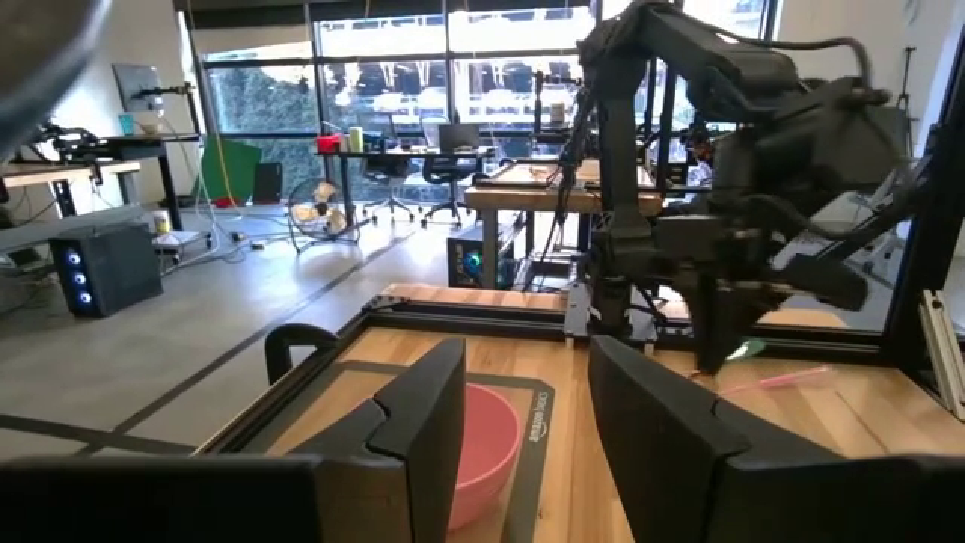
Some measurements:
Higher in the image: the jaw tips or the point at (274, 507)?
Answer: the jaw tips
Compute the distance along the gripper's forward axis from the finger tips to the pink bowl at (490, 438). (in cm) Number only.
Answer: 26.3
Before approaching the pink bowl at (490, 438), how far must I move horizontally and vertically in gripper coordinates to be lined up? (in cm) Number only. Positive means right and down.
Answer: (-0.7, 22.9)
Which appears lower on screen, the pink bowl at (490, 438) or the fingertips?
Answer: the pink bowl at (490, 438)
